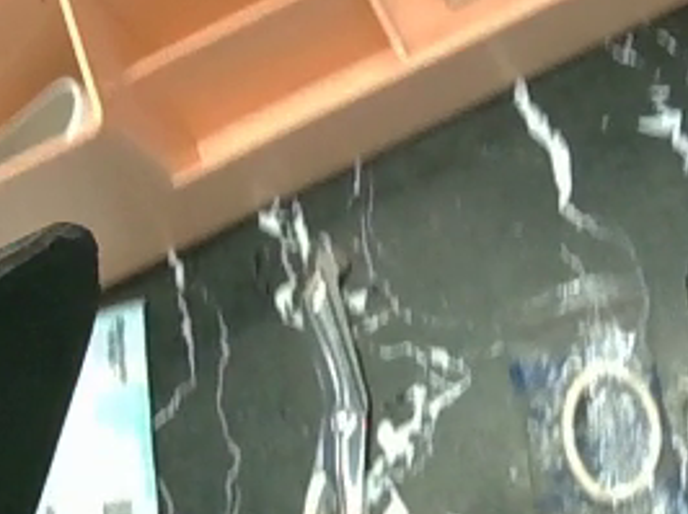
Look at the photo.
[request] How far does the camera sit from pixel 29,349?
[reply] Roughly 13.0 cm.
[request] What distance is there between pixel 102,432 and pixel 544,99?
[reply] Roughly 18.1 cm.
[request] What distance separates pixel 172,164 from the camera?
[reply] Roughly 32.3 cm.
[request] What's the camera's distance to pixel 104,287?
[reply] Roughly 36.5 cm.
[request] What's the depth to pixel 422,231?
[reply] Roughly 33.7 cm.
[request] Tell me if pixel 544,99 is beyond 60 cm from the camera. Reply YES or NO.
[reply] NO.
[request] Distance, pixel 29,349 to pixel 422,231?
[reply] Roughly 21.7 cm.
